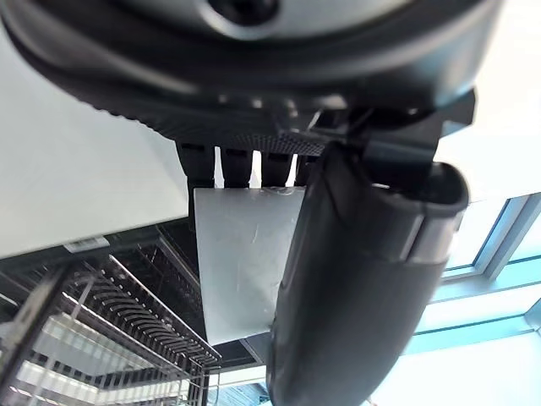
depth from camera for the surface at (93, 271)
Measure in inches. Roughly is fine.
15 in
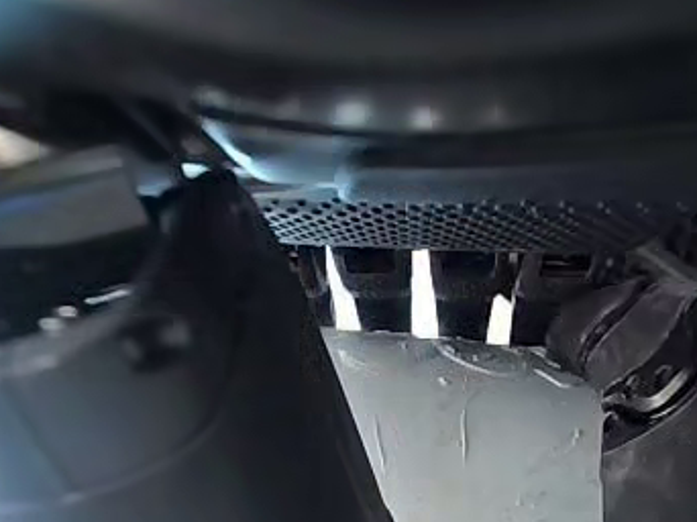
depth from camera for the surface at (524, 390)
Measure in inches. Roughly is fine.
4 in
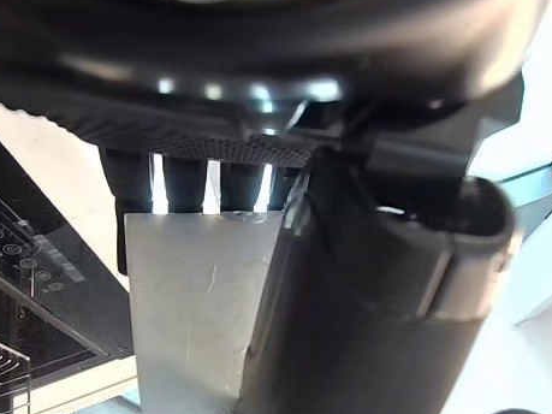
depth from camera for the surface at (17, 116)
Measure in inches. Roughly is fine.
9 in
